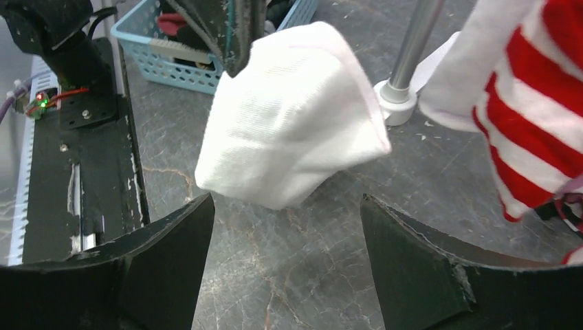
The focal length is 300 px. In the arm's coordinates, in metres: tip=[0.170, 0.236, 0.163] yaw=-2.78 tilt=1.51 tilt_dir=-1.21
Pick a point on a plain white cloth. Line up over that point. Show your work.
Plain white cloth: pixel (296, 127)
Spot straight below the gripper: (290, 280)
Error right in the image ~ 0.005 m
Error up in the image ~ 0.023 m
Image right, in the arm's axes = (cos(yaw), sin(yaw)) = (cos(-2.78), sin(-2.78)) = (-0.935, -0.354)
Image up, in the arm's axes = (-sin(yaw), cos(yaw)) = (0.354, -0.935)
Move = error right * image right + error up * image up = 0.005 * (-0.935, -0.354) + 0.023 * (0.354, -0.935) = (0.003, -0.023) m
Goal = tip + move = (0.170, 0.236) + (0.003, -0.023) = (0.173, 0.213) m
Length of the move = sqrt(0.003**2 + (-0.023)**2) = 0.023 m
Lined up before the move (within 0.02 m)? 0.023 >= 0.02, so no
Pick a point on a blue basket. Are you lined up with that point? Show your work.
Blue basket: pixel (170, 72)
Spot straight below the gripper: (290, 280)
Error right in the image ~ -0.160 m
Error up in the image ~ 0.263 m
Image right, in the arm's axes = (cos(yaw), sin(yaw)) = (cos(-2.78), sin(-2.78)) = (-0.935, -0.354)
Image up, in the arm's axes = (-sin(yaw), cos(yaw)) = (0.354, -0.935)
Move = error right * image right + error up * image up = -0.160 * (-0.935, -0.354) + 0.263 * (0.354, -0.935) = (0.243, -0.189) m
Goal = tip + move = (0.170, 0.236) + (0.243, -0.189) = (0.413, 0.047) m
Length of the move = sqrt(0.243**2 + (-0.189)**2) = 0.308 m
Lined up (within 0.02 m)? 0.308 >= 0.02, so no
